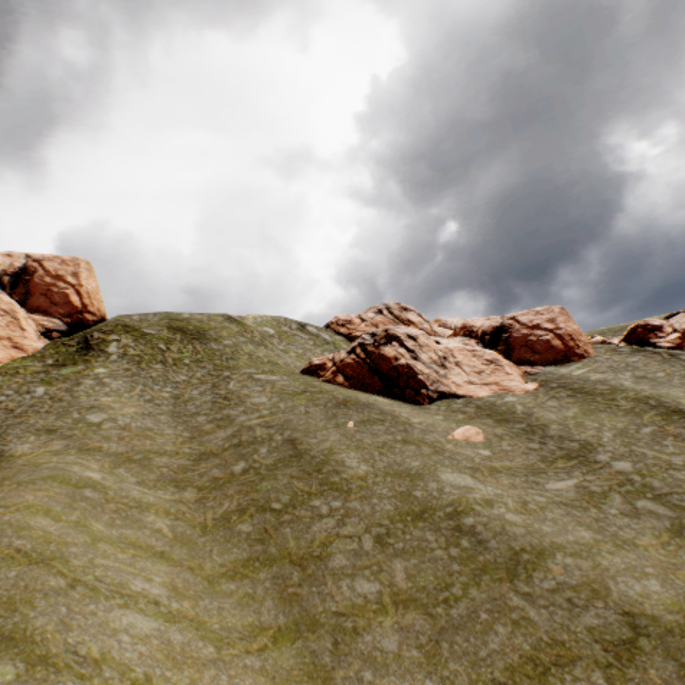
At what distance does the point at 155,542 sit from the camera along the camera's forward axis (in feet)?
54.1

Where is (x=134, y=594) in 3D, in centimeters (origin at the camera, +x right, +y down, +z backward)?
(-582, 712, -1299)

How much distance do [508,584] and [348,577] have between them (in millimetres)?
5236

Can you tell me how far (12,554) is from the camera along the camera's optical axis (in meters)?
12.5

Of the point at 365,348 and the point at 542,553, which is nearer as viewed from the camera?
the point at 542,553

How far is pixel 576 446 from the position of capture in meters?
24.6

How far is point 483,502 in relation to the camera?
1912 cm

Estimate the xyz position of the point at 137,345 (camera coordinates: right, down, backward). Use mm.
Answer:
(-18303, 357, -41741)

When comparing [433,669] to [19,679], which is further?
[433,669]

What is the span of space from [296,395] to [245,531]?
595 inches

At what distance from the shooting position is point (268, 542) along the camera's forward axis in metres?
17.6

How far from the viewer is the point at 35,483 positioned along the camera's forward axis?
57.8 ft

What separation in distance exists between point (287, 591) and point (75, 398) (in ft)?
79.3

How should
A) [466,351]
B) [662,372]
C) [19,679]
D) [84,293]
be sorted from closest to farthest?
[19,679] → [662,372] → [466,351] → [84,293]

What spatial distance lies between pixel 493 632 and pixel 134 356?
35788 mm

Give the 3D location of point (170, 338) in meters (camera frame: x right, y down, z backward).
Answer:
(-16.33, -0.31, -44.40)

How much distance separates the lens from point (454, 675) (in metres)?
12.0

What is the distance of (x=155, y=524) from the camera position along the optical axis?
17721 mm

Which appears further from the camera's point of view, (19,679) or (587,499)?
(587,499)

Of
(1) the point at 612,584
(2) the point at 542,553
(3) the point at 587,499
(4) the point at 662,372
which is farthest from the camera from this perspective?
(4) the point at 662,372

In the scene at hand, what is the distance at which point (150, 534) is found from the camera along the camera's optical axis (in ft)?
55.6

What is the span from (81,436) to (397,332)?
24371mm

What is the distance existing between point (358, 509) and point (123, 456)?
13060 mm
